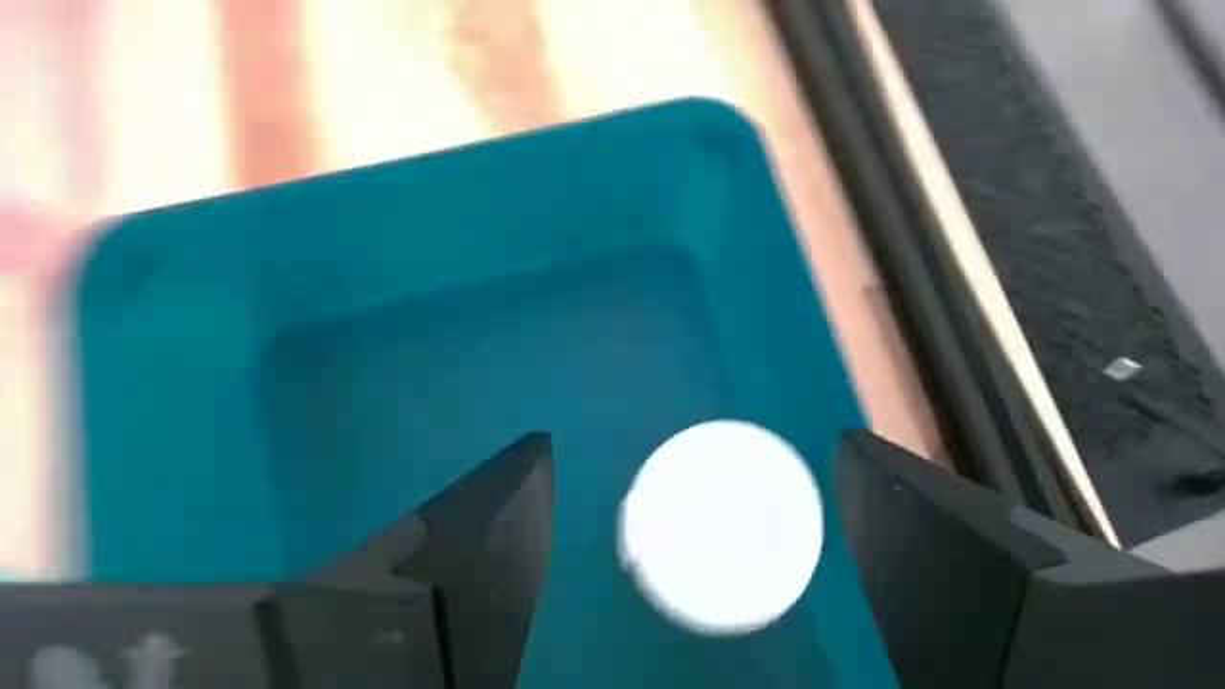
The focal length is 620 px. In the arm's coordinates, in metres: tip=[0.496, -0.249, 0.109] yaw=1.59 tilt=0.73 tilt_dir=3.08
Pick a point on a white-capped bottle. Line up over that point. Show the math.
White-capped bottle: at (722, 525)
Going straight down, the gripper lands at: (647, 487)
Gap right in the picture ≈ 0.017 m
Gap up in the picture ≈ -0.008 m
Picture right, in the arm's axes = (cos(yaw), sin(yaw)) = (cos(1.59), sin(1.59)) = (-0.019, 1.000)
Picture up, in the arm's axes = (-sin(yaw), cos(yaw)) = (-1.000, -0.019)
Move = gap right · picture right + gap up · picture up = 0.017 · (-0.019, 1.000) + (-0.008) · (-1.000, -0.019) = (0.008, 0.017) m
Target = tip + move = (0.496, -0.249) + (0.008, 0.017) = (0.504, -0.232) m
Distance to move = √(0.008² + 0.017²) = 0.019 m
Already lined up (within 0.02 m)? 0.019 < 0.02, so yes
